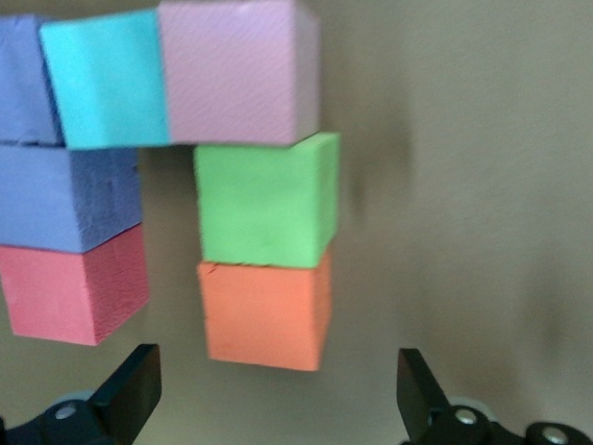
Let me know the depth of the spot at (389,215). Use m.
0.239 m
Can you measure the spot at (98,56) to the spot at (78,214) (m)?
0.084 m
Out of the spot at (403,193) and the spot at (129,377), which is closer in?
the spot at (129,377)
Depth estimate for the end orange block at (266,311), please. Use m.
0.210 m
Report the depth value at the partial digit at (108,92). Use m.
0.190 m
How far off is the spot at (78,214) from whoever took this picture (m)?
0.221 m
